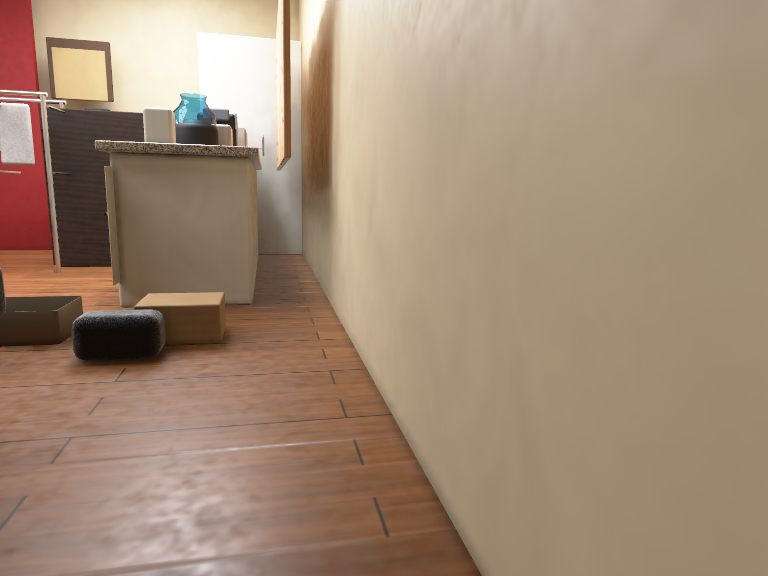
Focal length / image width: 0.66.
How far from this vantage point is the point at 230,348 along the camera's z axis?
2213 mm

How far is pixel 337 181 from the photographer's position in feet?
9.02

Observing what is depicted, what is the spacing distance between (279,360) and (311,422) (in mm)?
591

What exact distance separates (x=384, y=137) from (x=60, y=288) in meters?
2.77

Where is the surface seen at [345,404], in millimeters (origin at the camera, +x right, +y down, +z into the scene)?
(-124, 377, 1667)

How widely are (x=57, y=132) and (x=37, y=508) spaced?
12.618 ft

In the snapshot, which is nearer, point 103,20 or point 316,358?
point 316,358

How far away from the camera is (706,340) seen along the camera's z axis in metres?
0.45

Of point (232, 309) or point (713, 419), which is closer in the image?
point (713, 419)

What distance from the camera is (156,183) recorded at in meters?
2.79

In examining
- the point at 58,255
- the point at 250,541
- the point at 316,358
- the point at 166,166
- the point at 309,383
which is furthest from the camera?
the point at 58,255

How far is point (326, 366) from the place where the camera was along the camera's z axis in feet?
6.63

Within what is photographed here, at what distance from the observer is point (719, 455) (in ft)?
1.43

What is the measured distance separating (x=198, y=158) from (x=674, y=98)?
2718 mm

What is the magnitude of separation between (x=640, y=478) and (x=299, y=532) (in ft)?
2.40

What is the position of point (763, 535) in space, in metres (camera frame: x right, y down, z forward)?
(0.293, 0.191, 0.399)

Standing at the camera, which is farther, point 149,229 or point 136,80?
point 136,80

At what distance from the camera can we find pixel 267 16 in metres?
5.45

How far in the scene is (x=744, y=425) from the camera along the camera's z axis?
41.3 cm

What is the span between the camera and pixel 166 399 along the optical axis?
1669 millimetres

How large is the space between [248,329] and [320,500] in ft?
4.88

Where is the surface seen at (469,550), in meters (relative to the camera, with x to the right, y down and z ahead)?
(0.165, 0.506, 0.993)

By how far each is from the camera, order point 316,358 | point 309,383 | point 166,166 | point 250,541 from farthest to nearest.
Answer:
point 166,166 → point 316,358 → point 309,383 → point 250,541
